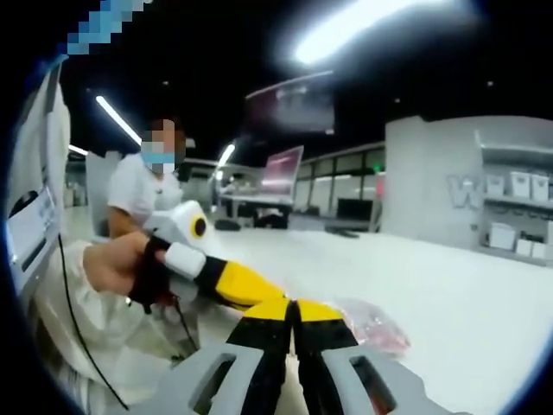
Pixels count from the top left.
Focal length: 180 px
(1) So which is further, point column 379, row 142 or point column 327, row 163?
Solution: point column 327, row 163
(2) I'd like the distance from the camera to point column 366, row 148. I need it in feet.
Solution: 12.3
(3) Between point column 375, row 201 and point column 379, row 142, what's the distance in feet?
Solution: 5.4
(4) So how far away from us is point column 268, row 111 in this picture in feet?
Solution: 2.8
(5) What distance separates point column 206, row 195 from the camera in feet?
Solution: 15.3
